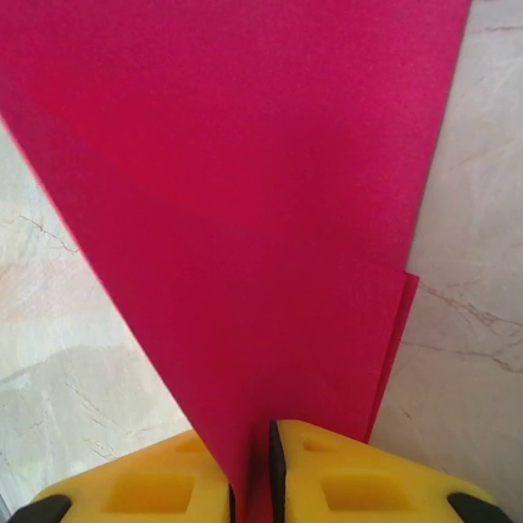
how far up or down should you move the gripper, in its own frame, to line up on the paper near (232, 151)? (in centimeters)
up by 5.4cm
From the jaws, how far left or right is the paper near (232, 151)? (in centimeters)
left by 0.4cm
